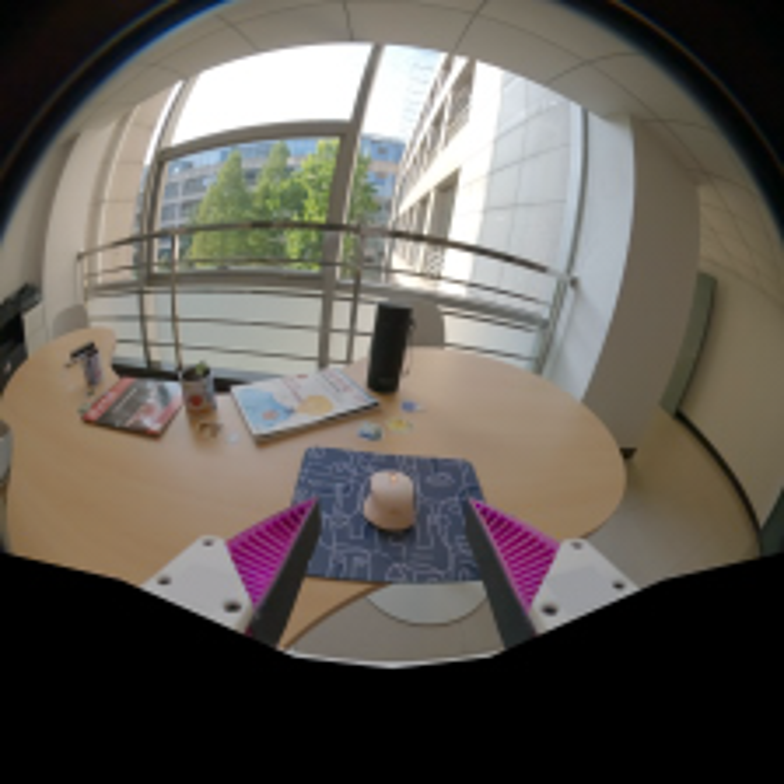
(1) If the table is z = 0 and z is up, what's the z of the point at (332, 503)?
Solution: Around 0.0 inches
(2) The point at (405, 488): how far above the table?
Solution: Around 2.2 inches
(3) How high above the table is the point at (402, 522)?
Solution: Around 1.0 inches
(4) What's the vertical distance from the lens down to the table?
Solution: Around 14.4 inches
